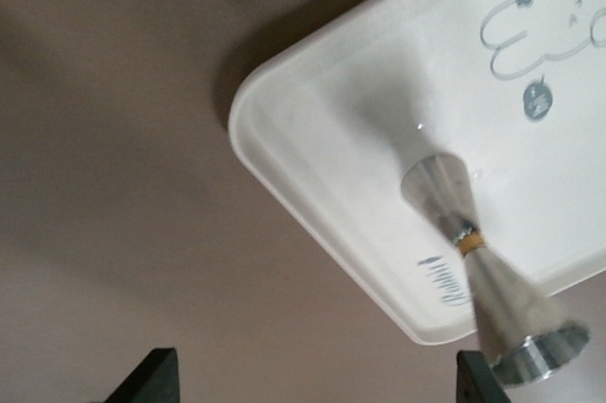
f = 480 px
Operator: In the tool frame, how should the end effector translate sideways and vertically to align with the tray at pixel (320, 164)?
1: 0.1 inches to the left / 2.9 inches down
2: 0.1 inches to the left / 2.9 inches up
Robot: 2
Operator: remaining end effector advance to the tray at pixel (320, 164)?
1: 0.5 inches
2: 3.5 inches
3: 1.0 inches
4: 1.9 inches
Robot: 2
